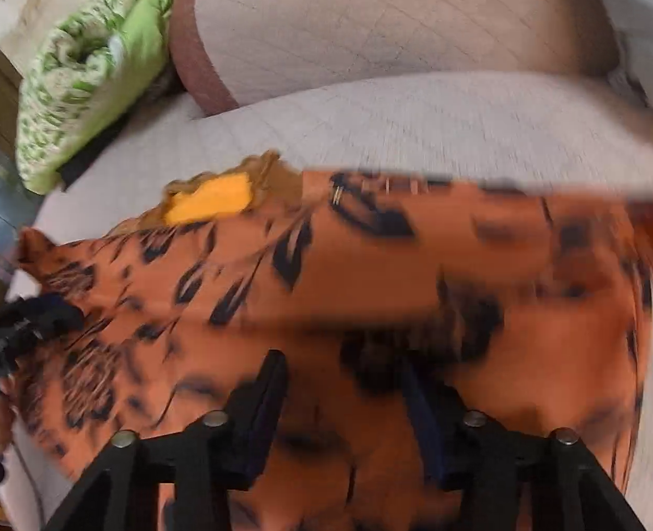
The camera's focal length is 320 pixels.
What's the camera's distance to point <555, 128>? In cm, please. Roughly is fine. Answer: About 19 centimeters.
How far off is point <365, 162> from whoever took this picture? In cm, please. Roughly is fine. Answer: Roughly 23 centimeters.
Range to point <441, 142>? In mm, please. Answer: Roughly 218 millimeters.
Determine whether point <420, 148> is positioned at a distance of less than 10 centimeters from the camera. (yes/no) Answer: No.
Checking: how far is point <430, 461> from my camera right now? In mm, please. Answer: Somewhere near 71 millimeters.
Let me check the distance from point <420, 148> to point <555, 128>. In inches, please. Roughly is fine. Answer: Looks like 5 inches.
